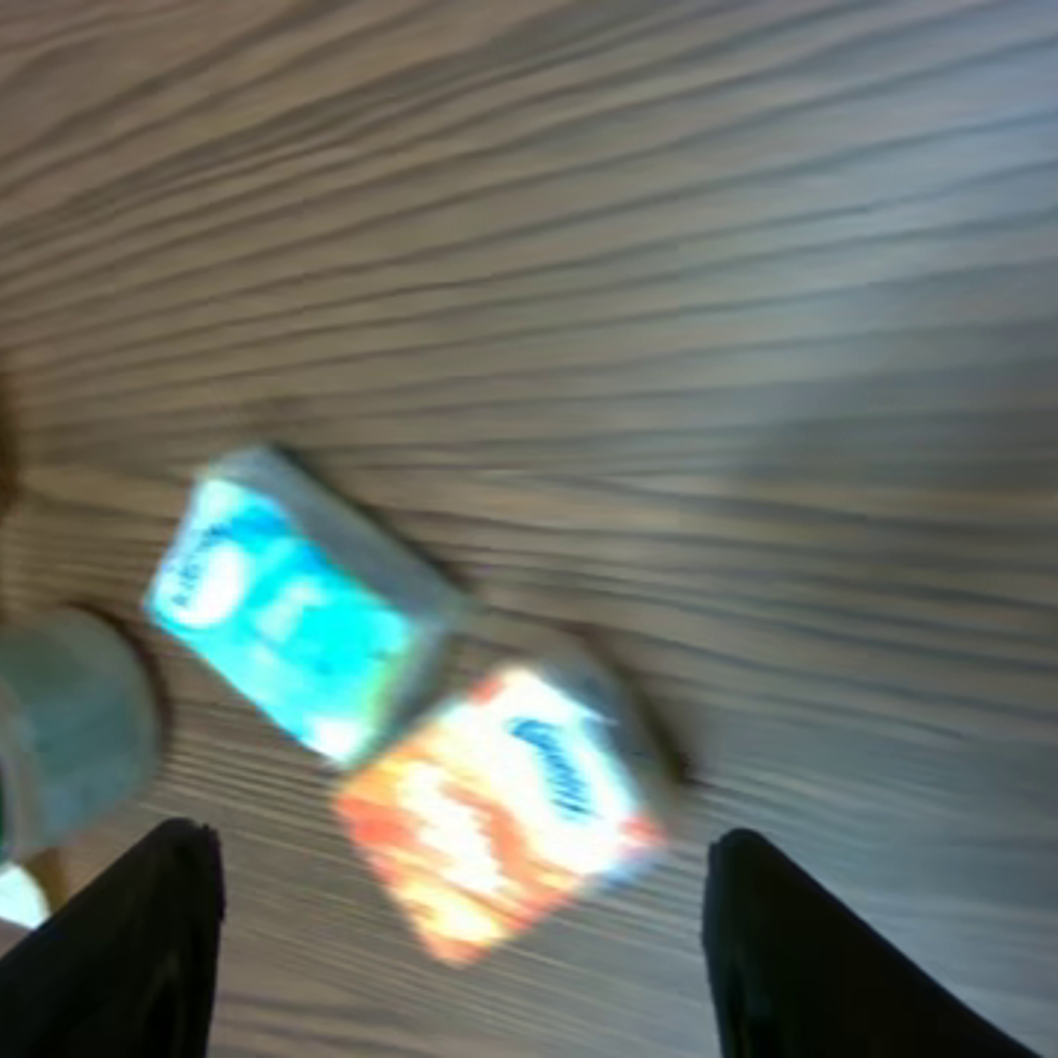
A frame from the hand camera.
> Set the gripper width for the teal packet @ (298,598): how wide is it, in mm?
about 75 mm
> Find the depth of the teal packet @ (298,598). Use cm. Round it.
about 23 cm
